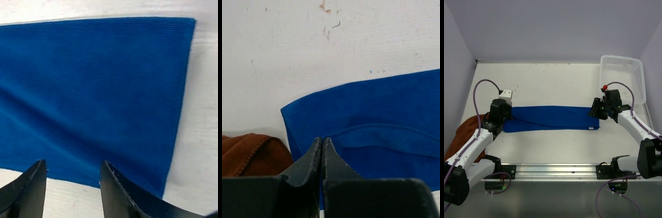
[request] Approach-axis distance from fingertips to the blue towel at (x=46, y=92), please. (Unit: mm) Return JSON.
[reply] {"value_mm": 85}
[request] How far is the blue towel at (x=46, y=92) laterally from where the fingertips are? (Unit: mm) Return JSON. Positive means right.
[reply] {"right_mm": -24}
